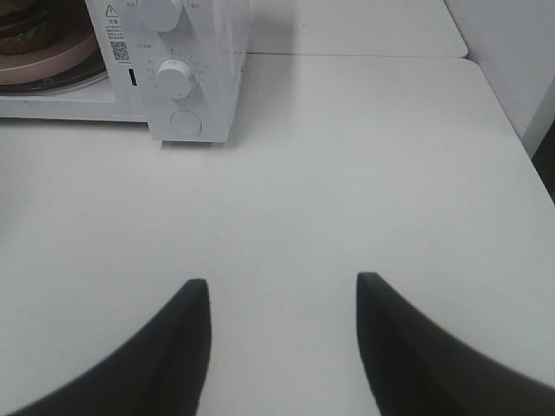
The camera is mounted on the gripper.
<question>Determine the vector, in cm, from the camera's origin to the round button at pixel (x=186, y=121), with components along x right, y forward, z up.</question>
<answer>(-10.6, 49.9, 8.1)</answer>
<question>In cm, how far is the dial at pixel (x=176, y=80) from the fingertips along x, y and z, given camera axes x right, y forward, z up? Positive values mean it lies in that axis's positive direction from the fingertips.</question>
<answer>(-10.3, 32.0, 14.5)</answer>
